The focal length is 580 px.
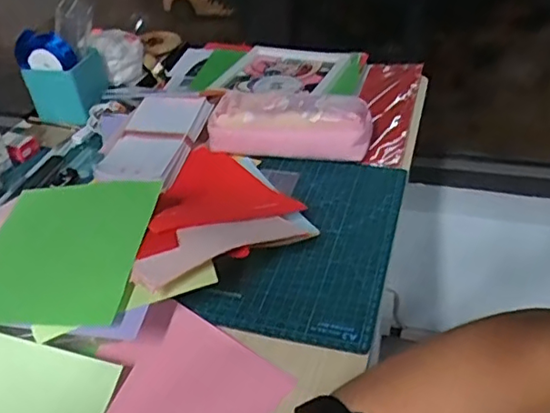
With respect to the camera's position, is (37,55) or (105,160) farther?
(37,55)

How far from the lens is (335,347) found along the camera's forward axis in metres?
0.52

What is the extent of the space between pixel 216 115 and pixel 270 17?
638mm

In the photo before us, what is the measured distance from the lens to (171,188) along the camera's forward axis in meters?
0.70

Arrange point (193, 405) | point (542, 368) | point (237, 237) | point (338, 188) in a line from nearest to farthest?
point (542, 368) → point (193, 405) → point (237, 237) → point (338, 188)

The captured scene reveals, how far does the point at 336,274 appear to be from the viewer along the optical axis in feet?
1.96

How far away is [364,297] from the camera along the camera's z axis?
566 millimetres

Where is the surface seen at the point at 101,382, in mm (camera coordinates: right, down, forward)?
(-146, 148, 491)

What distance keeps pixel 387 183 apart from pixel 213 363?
0.34m

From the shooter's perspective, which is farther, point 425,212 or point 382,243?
point 425,212

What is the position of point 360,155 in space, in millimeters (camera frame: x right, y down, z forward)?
(107, -64, 733)

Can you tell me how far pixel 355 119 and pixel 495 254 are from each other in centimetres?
69.6

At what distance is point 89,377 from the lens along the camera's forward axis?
493 millimetres

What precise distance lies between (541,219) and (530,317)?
889 millimetres

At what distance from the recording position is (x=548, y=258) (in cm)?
124.1

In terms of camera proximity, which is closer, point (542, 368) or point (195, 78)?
point (542, 368)

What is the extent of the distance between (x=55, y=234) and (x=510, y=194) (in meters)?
0.99

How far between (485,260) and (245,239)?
2.834ft

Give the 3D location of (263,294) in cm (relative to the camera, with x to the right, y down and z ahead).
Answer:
(-1.2, 8.6, 57.0)

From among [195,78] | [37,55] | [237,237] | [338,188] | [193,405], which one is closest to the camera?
[193,405]

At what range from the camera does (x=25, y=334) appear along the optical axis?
511 millimetres

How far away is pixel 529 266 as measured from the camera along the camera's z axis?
4.128 feet

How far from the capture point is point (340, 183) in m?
0.72
